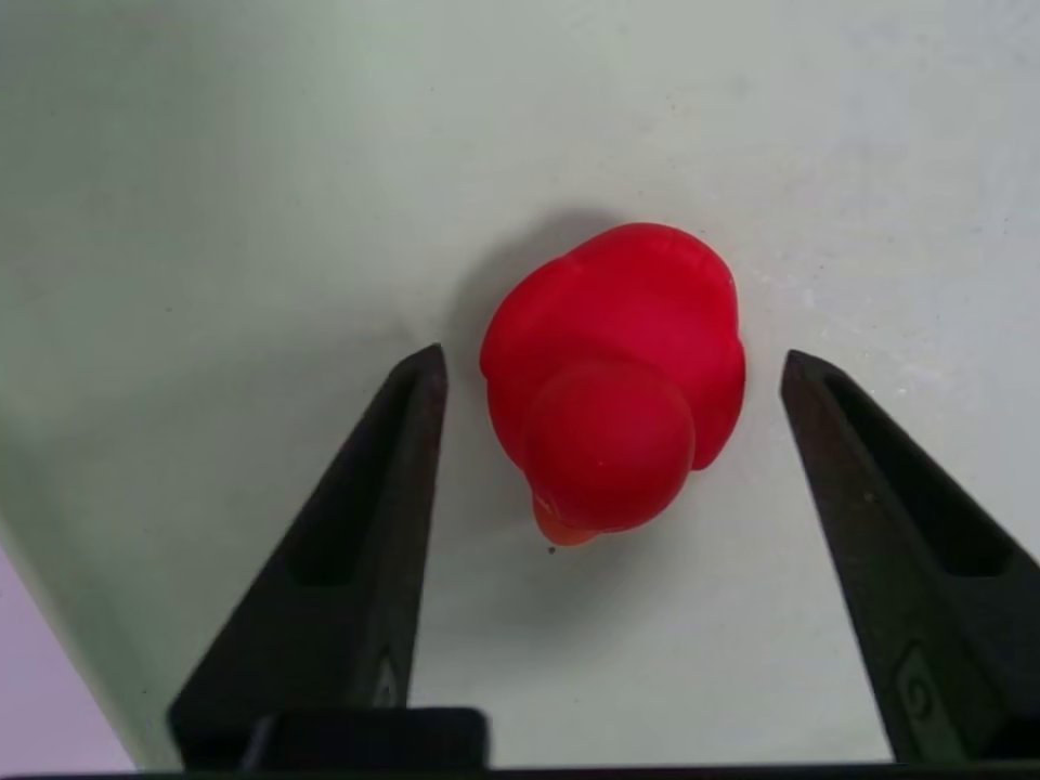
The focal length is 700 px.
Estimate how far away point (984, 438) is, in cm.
14.6
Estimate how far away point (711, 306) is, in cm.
11.5
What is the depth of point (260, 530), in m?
0.140
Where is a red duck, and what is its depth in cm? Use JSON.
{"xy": [616, 380], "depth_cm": 10.2}
